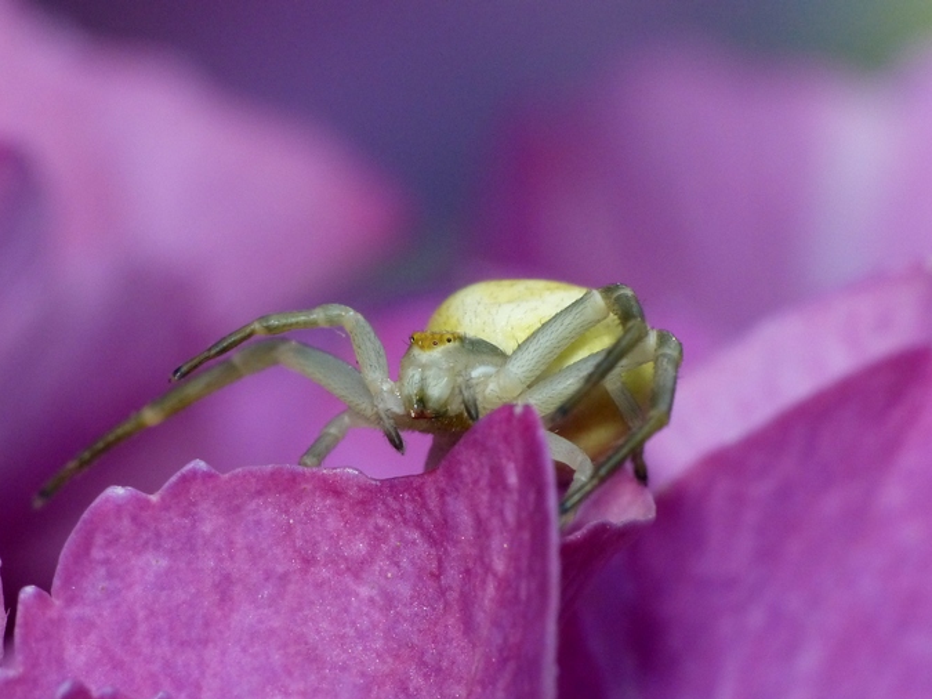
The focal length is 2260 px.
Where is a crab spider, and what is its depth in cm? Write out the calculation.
Position in the image: (467, 373)
Opposite edges: (42, 489), (677, 368)
Apparent size = √((677 - 42)² + (489 - 368)²) = 646 px
True size ≈ 1.8 cm
Depth = focal length × true size / apparent size = 2260 × 1.8 / 646 = 6.3 cm
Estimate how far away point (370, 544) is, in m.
0.053
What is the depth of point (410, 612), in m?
0.053
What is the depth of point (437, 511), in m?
0.052
